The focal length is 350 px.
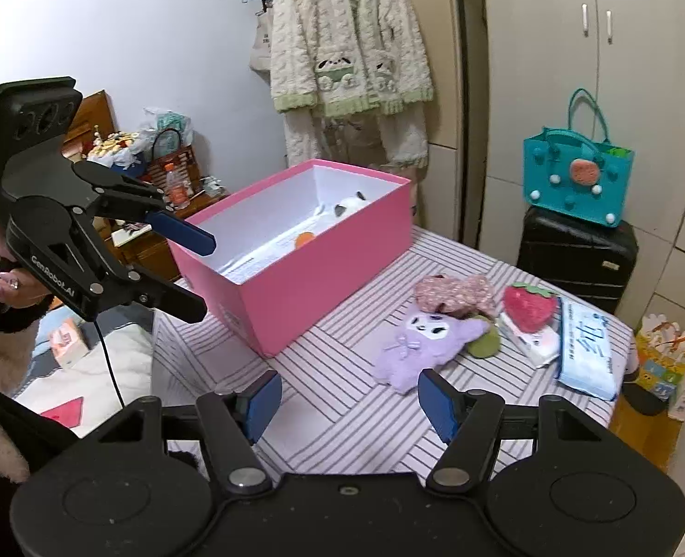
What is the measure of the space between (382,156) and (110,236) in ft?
3.702

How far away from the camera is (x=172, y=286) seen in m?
0.172

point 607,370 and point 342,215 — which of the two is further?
point 342,215

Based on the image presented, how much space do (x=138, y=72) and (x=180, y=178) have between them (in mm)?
520

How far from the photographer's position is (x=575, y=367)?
0.271 m

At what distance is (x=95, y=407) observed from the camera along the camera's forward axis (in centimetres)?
56.5

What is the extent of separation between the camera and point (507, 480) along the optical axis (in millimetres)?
51

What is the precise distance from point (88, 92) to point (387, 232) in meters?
1.308

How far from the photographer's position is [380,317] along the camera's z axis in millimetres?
397

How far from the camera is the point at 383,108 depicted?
104.3 centimetres

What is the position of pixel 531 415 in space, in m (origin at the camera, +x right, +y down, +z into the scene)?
(0.055, 0.039, 0.084)

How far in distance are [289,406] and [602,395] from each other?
316 millimetres

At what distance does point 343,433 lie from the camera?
0.284m

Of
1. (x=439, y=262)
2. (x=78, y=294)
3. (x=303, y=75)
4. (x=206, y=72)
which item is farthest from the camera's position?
(x=206, y=72)

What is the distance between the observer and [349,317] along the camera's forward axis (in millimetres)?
405

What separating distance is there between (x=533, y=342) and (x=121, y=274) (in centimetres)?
35.6

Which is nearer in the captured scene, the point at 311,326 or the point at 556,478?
the point at 556,478

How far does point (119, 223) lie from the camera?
41.85 inches

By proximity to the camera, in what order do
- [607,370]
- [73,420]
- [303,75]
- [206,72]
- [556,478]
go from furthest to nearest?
[206,72]
[303,75]
[73,420]
[607,370]
[556,478]

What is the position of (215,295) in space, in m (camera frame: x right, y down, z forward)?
(-0.138, 0.017, 0.359)

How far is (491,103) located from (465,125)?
0.206m

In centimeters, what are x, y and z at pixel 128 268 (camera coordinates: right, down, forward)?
(-11.1, -0.7, 15.6)

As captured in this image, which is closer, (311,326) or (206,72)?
(311,326)
